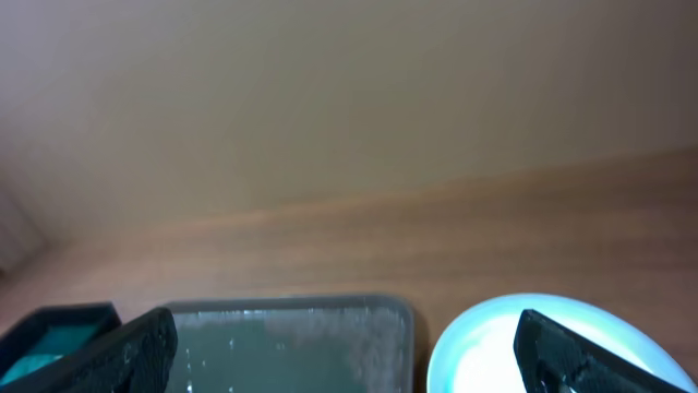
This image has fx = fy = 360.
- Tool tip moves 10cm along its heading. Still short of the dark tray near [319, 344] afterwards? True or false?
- True
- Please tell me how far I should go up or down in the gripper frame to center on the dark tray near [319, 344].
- It's 25.0cm down.
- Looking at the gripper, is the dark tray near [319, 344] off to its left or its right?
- I'm going with left.
